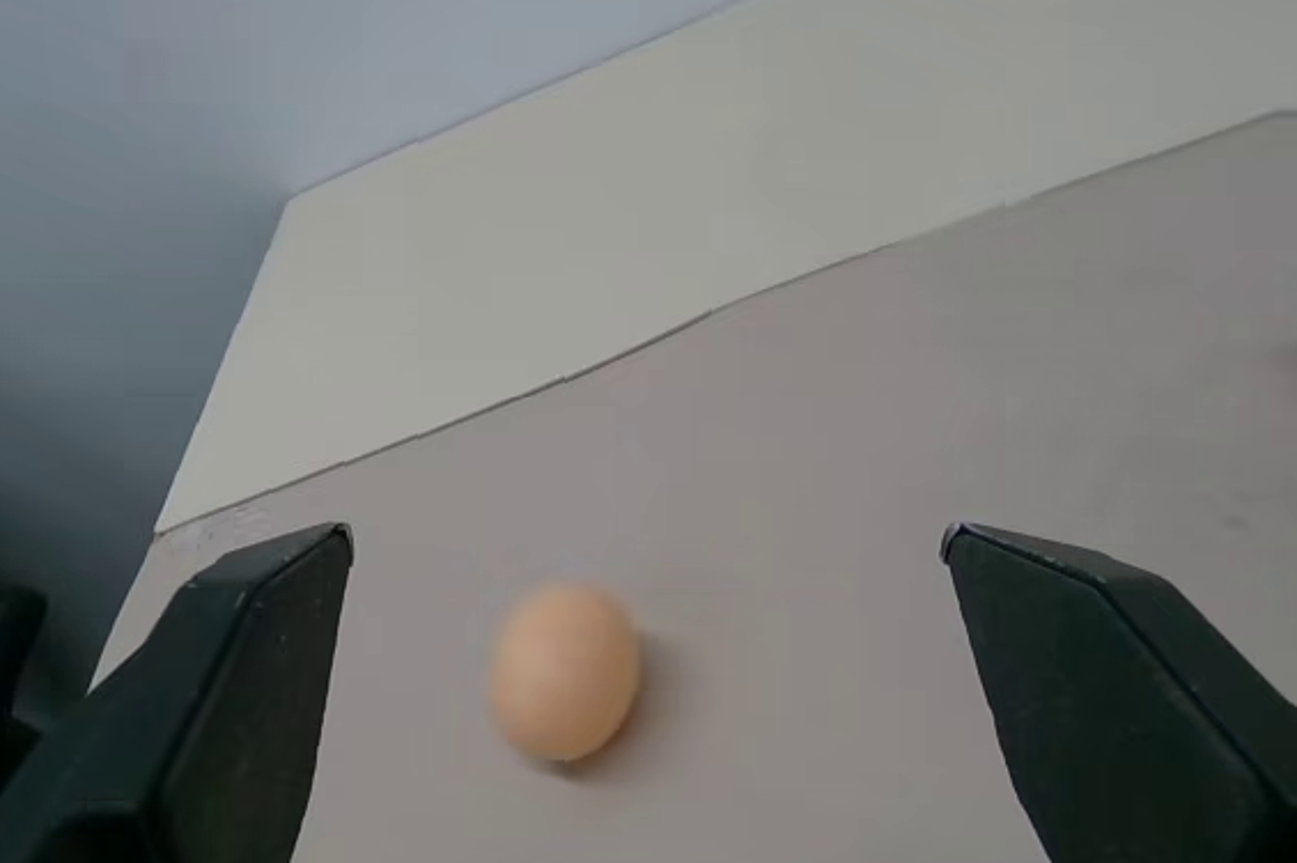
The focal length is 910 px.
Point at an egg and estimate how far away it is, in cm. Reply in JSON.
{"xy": [565, 671], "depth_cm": 23.2}
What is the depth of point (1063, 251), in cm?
31.6
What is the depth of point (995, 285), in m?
0.318
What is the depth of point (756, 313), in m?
0.364
